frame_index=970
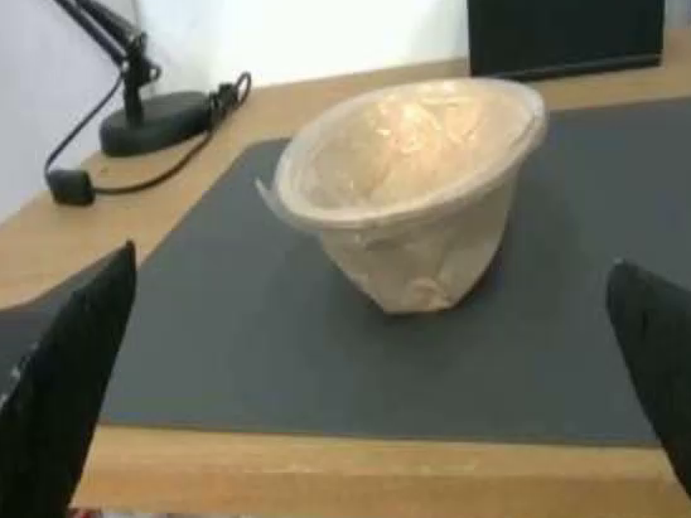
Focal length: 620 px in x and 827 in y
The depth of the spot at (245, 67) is 90.5cm.
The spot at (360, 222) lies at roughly 28.1cm from the camera.
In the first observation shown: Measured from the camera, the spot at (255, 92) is 87.8cm away.
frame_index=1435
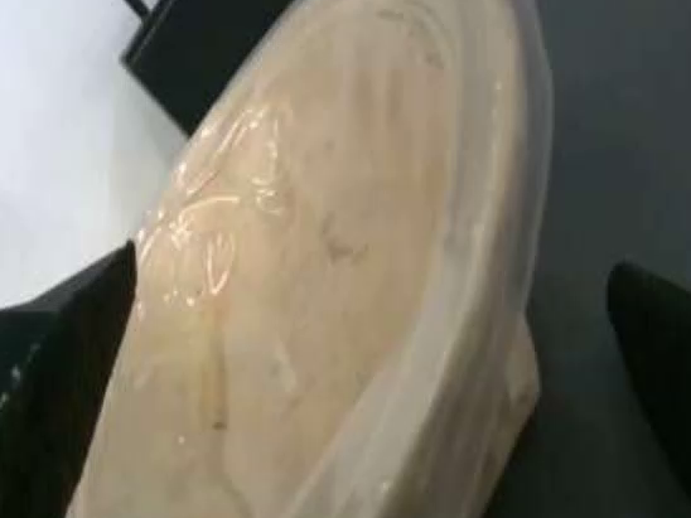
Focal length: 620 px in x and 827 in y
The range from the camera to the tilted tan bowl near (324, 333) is 16.8cm.
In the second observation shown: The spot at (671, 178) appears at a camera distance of 15.0cm.
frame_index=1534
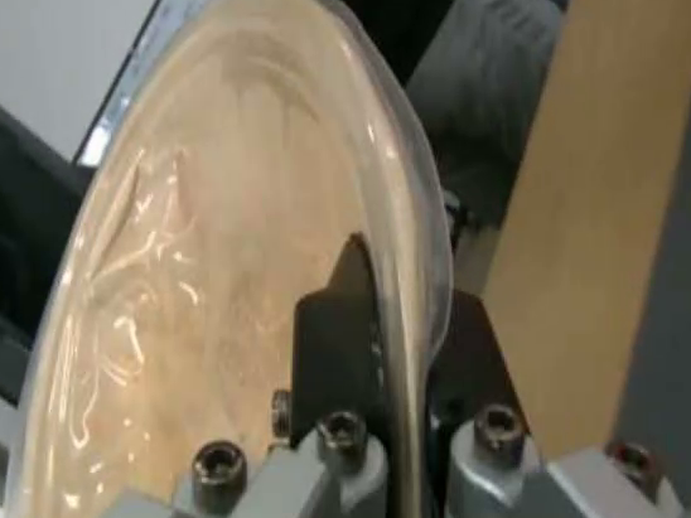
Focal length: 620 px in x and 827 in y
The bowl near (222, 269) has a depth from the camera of 17.7cm.
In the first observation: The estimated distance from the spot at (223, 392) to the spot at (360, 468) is 9.4cm.
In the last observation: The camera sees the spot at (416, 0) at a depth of 103.7cm.
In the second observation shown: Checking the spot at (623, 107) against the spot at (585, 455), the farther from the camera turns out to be the spot at (623, 107).
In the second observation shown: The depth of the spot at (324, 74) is 19.7cm.
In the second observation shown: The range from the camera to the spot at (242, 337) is 19.4cm.
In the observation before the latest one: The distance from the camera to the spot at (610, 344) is 14.0cm.
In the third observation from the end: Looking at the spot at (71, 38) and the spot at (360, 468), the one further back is the spot at (71, 38).
